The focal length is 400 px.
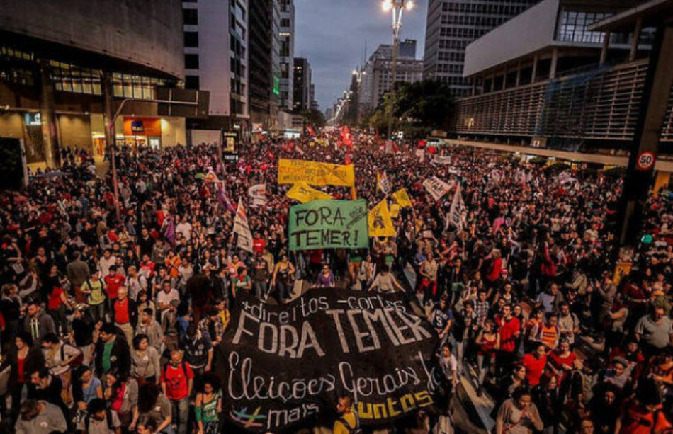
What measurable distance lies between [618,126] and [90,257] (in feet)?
119

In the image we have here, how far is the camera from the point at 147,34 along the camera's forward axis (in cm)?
3197

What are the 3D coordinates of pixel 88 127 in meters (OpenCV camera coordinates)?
(-25.27, -9.16, 40.31)

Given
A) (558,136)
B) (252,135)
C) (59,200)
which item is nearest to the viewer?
(59,200)

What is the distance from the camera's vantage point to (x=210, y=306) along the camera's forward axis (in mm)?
7965

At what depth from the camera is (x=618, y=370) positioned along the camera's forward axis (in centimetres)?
558

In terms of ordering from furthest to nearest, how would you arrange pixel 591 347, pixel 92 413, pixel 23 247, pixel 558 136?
1. pixel 558 136
2. pixel 23 247
3. pixel 591 347
4. pixel 92 413

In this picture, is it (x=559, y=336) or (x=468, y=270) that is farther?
(x=468, y=270)

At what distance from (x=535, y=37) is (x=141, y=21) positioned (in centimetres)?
4530

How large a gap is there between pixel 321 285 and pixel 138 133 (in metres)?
43.1

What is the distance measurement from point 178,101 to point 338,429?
28805 millimetres

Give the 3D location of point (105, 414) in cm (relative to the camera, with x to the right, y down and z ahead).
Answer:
(-272, 233, 467)

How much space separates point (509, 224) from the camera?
49.1ft

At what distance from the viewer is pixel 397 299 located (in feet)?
19.2

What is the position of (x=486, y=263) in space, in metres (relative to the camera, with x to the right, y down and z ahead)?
(3.98, 1.24, 10.52)

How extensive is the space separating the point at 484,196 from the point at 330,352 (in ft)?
57.9

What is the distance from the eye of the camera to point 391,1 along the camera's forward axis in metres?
29.4

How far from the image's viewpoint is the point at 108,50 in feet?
88.2

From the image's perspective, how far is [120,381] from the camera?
5.36 m

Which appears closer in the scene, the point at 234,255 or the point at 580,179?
the point at 234,255

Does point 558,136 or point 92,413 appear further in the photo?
point 558,136

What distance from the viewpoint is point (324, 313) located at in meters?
5.34

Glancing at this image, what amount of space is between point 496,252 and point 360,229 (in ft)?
12.1
